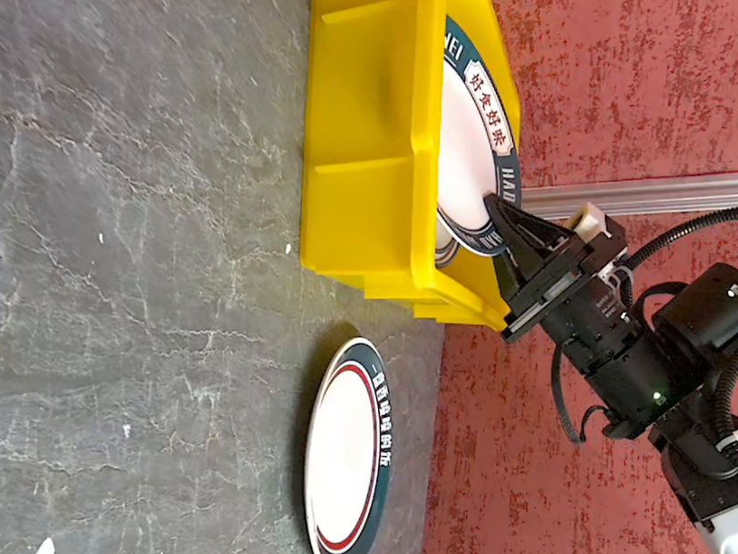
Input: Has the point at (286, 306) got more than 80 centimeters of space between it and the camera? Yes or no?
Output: No.
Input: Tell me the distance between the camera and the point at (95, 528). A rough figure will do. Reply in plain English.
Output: Somewhere near 24 centimeters.
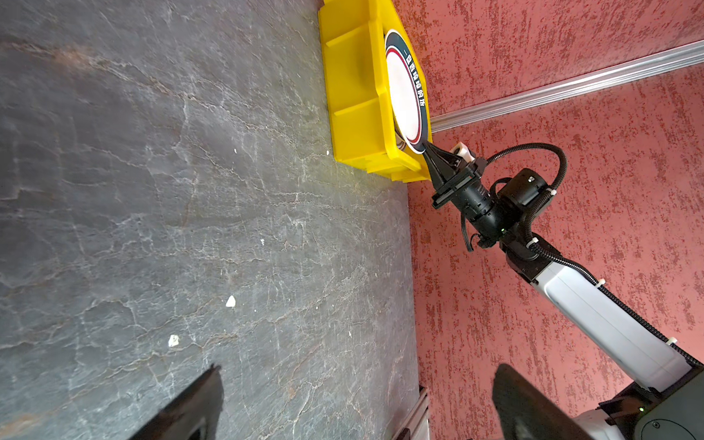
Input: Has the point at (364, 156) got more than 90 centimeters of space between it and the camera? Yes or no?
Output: No.
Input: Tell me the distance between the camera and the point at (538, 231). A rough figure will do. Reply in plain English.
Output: Somewhere near 71 centimeters.
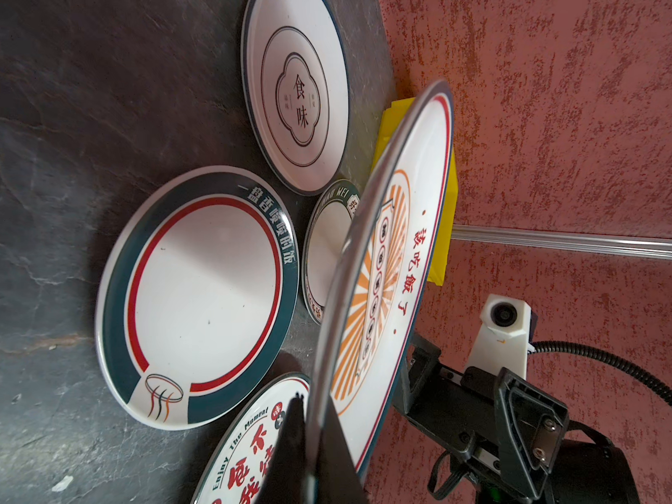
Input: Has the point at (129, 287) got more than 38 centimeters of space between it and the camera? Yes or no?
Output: No.
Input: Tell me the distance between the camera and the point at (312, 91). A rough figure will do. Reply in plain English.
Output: Somewhere near 30 centimeters.
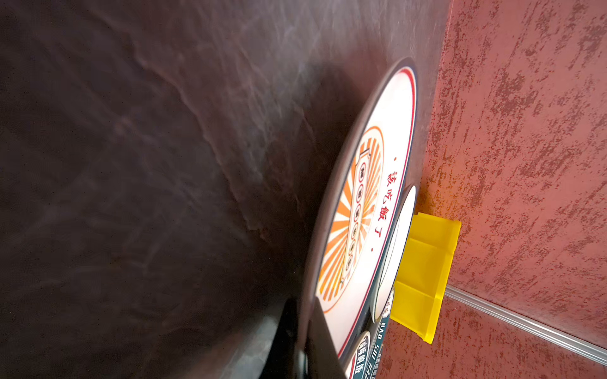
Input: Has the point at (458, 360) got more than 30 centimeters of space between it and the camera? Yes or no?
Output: Yes.
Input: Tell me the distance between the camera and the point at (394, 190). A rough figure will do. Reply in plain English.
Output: Somewhere near 20 centimeters.
